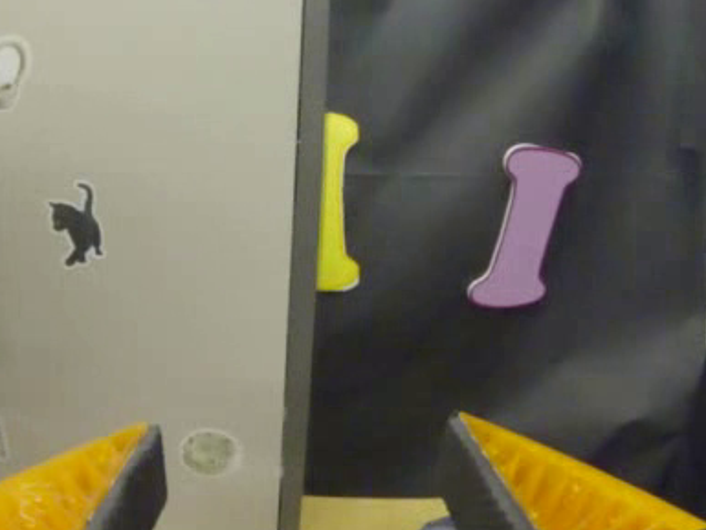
> what is distance of pixel (492, 147) to the camera
(Unit: inches) Digits only.
35.1
> What's the range from the camera to pixel (382, 301), in inches? Digits only.
37.0
> If you measured from the camera, would pixel (670, 310) or pixel (165, 81) be closer?
pixel (165, 81)
> Looking at this photo, what's the depth of pixel (692, 428), in inches? Digits only.
34.6
> How far does the camera sit from pixel (591, 252), in inches? Digits only.
36.3
